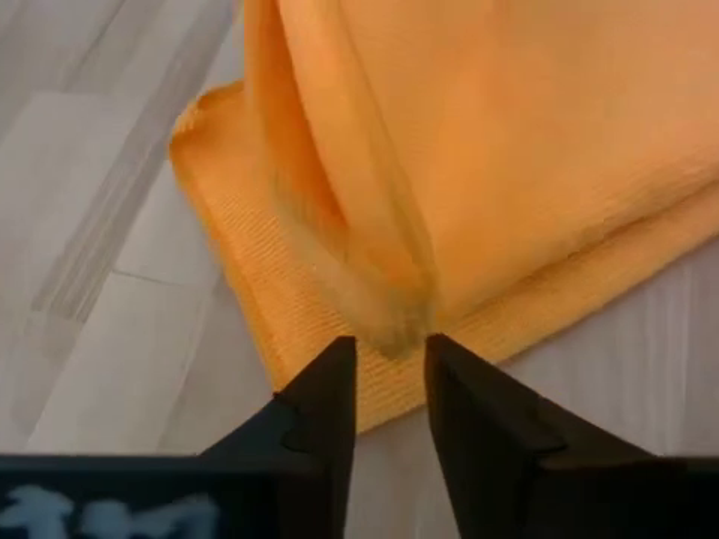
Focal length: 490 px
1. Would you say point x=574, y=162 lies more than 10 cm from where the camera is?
Yes
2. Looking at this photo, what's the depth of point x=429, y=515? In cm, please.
12.8 cm
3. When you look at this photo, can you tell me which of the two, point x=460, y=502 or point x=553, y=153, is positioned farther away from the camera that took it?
Point x=553, y=153
